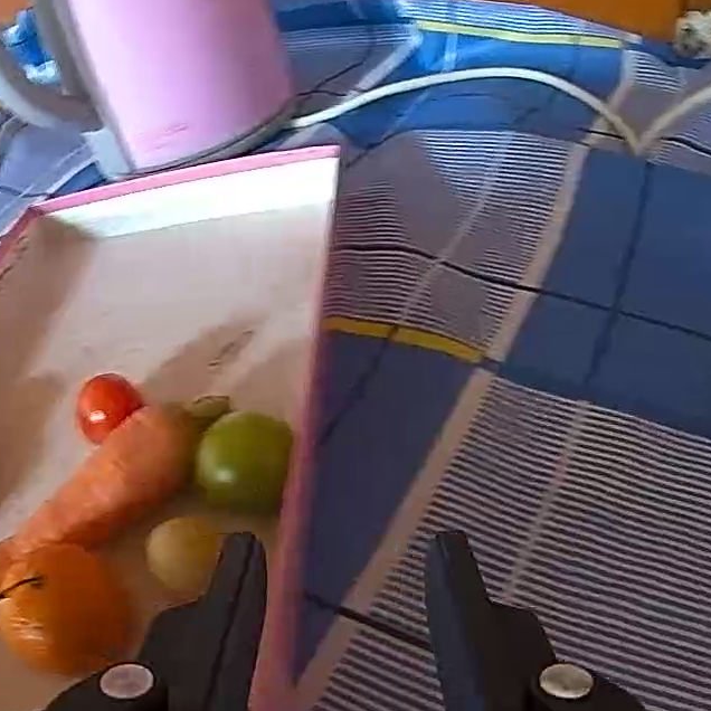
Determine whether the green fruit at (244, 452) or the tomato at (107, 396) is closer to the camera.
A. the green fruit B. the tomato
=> A
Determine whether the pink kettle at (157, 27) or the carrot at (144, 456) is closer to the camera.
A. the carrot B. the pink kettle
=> A
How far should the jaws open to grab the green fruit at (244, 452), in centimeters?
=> 2.9 cm
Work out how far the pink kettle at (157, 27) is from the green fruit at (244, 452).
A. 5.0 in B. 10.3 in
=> B
